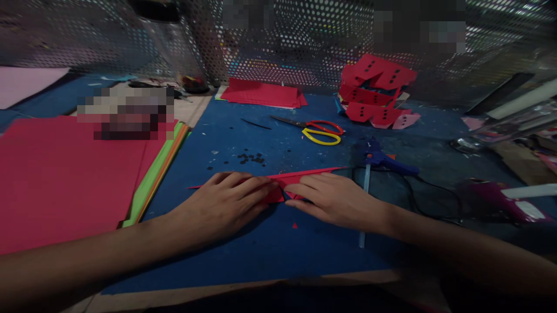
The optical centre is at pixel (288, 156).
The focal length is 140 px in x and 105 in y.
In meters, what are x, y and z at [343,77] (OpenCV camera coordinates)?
(0.147, -0.283, 0.366)

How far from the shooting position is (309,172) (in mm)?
269

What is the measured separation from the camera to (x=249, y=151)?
285mm

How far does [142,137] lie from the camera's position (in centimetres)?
32.7

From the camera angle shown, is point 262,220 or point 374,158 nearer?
point 262,220

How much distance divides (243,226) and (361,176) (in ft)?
0.795

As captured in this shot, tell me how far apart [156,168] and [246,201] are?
188 mm

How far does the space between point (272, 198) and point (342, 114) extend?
15.12 inches

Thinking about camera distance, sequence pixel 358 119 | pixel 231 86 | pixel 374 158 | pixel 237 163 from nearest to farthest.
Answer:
pixel 237 163 → pixel 374 158 → pixel 358 119 → pixel 231 86

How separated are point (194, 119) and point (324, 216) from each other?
0.386 m

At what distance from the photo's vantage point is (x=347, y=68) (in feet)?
1.155

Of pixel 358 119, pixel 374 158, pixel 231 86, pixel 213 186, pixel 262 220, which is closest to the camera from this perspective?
pixel 213 186

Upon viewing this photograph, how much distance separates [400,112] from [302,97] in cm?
28.2

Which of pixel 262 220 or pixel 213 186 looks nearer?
pixel 213 186

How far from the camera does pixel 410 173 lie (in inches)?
10.83

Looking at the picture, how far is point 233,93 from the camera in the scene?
1.323 feet

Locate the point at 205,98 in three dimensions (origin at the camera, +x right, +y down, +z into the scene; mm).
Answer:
(-234, -218, 383)

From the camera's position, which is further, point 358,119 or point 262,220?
point 358,119

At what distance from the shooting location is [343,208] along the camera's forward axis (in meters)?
0.173

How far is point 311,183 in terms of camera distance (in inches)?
8.00

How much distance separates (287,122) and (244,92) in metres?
0.201

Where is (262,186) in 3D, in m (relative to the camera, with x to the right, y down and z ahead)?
(-0.040, 0.058, 0.206)

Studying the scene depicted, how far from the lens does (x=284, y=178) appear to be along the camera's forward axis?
10.13 inches
